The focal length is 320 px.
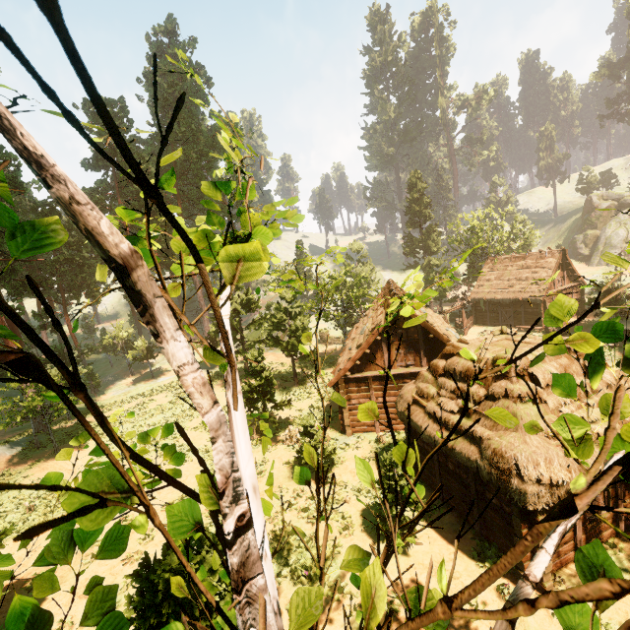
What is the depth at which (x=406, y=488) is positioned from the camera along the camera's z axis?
2461 millimetres

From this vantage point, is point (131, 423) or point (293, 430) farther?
point (131, 423)

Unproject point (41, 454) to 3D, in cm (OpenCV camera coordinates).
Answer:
(-1901, 969, 2192)

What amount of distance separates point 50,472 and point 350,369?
16.7 meters

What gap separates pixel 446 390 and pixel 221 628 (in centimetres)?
1106

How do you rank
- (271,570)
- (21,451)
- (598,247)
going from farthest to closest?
(598,247) → (21,451) → (271,570)

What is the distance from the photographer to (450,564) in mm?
10797

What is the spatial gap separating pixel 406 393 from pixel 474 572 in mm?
6325

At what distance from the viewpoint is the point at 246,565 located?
1349 mm

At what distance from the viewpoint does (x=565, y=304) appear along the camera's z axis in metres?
3.51

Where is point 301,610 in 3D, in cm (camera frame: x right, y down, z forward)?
(-7, 148, 157)

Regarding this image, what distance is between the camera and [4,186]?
4.58ft

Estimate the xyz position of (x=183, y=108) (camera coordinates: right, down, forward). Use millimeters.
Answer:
(-20507, -32182, 49156)

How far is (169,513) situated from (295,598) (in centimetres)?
77

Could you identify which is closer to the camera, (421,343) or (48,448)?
(421,343)

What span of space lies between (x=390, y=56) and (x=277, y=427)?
95530 mm

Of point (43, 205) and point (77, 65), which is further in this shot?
point (43, 205)

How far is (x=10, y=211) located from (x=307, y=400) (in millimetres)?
25664

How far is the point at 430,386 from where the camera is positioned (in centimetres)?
1327

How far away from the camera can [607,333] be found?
3197 mm

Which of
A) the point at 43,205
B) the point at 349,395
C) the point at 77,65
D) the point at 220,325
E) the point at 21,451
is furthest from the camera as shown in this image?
the point at 43,205

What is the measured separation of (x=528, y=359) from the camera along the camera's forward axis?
10.6 metres

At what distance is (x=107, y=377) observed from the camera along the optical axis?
44.7m
